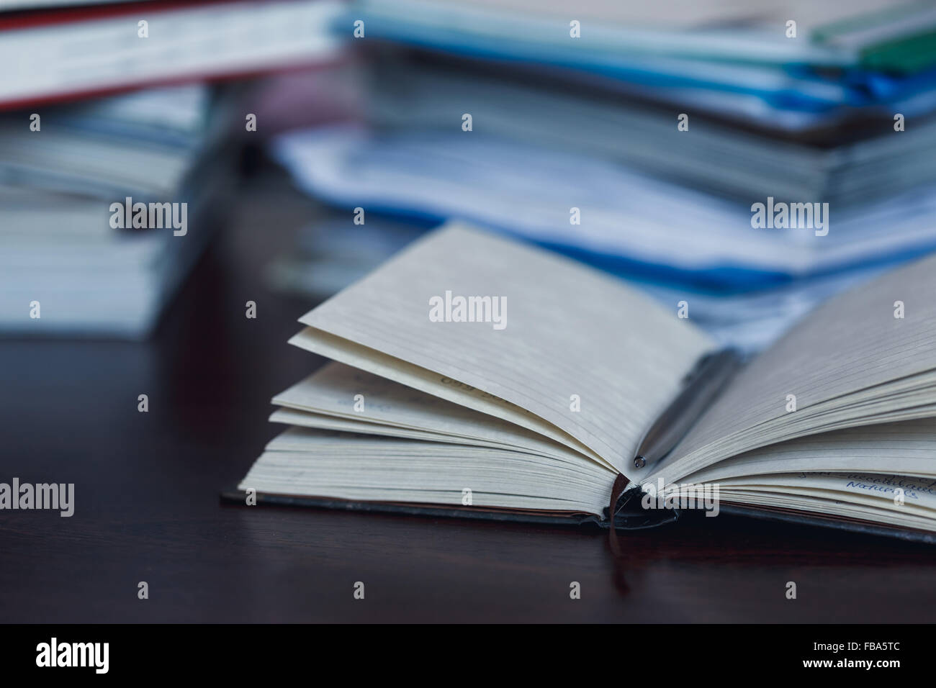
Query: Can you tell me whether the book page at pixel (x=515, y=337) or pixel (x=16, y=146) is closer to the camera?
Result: In this photo, of the book page at pixel (x=515, y=337) and pixel (x=16, y=146), the one closer to the camera is the book page at pixel (x=515, y=337).
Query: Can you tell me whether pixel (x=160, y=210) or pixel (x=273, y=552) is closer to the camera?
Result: In this photo, of pixel (x=160, y=210) and pixel (x=273, y=552), the one closer to the camera is pixel (x=273, y=552).
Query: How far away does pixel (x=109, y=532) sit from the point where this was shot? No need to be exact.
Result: Pixel (x=109, y=532) sits 53 cm from the camera.
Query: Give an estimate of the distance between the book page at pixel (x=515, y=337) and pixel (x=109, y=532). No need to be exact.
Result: The distance separating the book page at pixel (x=515, y=337) and pixel (x=109, y=532) is roughly 16 cm.
